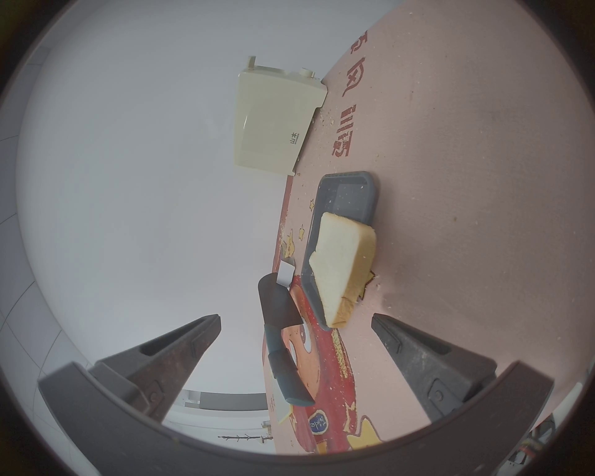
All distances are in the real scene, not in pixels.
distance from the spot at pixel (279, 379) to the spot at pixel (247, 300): 22.3 in
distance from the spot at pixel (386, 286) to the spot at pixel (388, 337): 1.5 in
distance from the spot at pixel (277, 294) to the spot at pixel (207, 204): 14.9 in
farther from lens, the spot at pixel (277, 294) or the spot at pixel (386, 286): the spot at pixel (277, 294)
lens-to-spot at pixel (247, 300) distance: 26.1 in
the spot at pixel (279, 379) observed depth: 5.8 in
